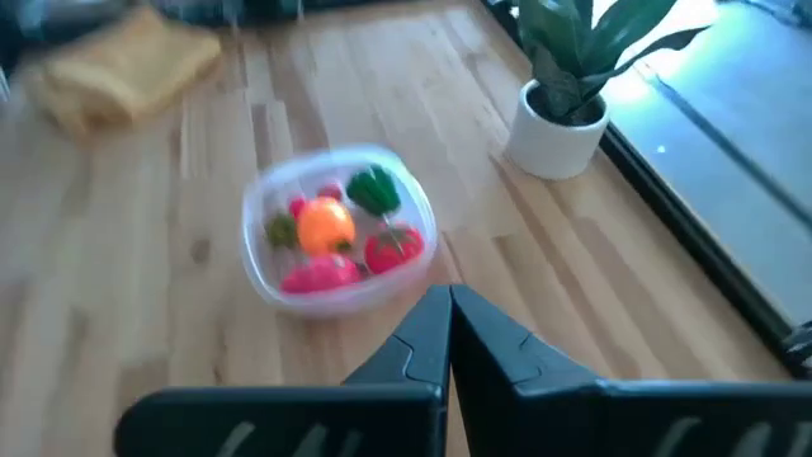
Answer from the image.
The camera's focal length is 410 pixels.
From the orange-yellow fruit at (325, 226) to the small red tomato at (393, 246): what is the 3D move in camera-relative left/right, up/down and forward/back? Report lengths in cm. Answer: right by 6.4 centimetres, down by 1.9 centimetres and back by 0.9 centimetres
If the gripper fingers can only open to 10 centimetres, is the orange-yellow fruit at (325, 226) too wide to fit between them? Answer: no
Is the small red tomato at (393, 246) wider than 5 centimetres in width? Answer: no
